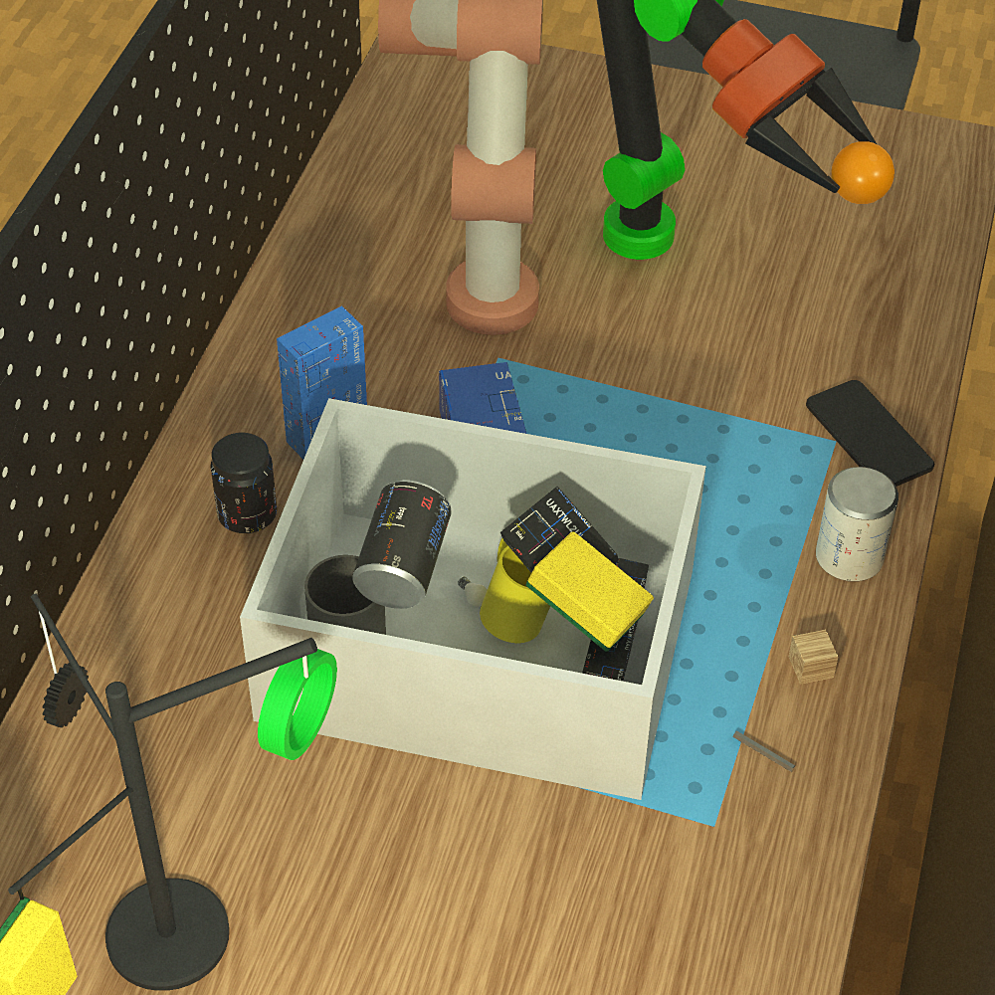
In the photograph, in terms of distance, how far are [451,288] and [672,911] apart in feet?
2.811

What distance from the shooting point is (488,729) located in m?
2.019

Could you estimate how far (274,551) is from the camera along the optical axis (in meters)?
2.031

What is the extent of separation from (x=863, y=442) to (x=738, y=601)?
10.92 inches

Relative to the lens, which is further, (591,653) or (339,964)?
(591,653)

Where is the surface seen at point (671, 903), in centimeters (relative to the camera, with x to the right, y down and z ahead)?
(16.5, 38.6, 197.0)

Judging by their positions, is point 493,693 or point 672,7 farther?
point 672,7

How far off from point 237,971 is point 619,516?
0.618 meters

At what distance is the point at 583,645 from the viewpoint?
7.118ft

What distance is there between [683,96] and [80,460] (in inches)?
39.74

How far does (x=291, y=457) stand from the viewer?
2347mm

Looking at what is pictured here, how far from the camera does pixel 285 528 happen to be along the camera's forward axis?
2.051 metres

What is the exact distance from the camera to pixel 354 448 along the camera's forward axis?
7.221ft

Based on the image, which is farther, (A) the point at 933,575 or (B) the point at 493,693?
(A) the point at 933,575

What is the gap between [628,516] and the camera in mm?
2180

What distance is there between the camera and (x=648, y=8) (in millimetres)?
2273

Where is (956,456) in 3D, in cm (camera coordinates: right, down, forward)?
(75.4, -6.8, 340.5)
